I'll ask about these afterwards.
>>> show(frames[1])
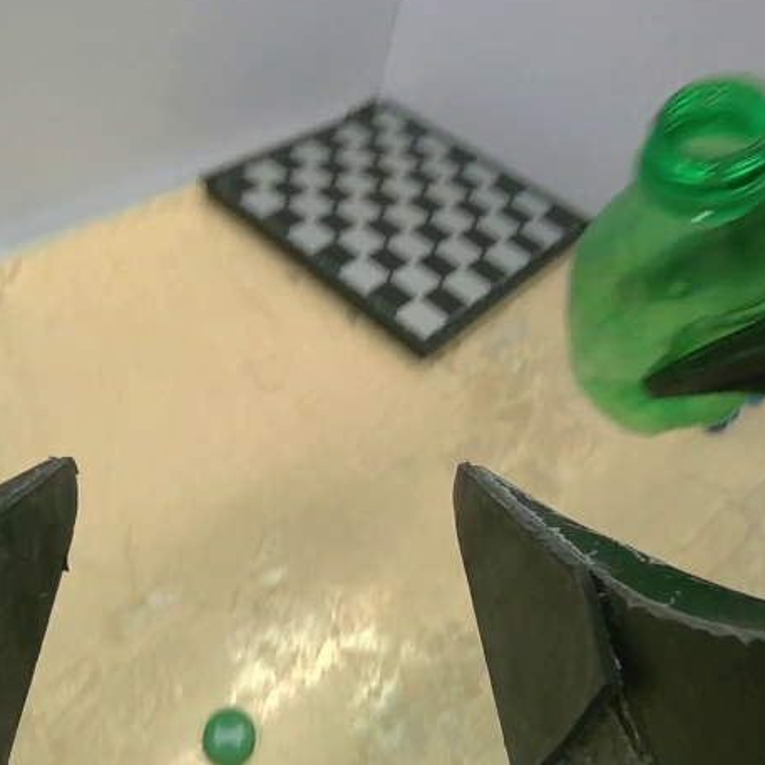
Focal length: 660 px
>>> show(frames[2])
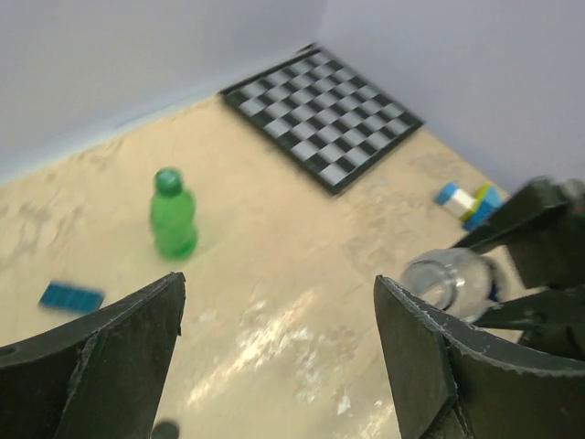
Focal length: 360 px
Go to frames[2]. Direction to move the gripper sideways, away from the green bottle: right.
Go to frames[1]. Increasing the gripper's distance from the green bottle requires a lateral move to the left.
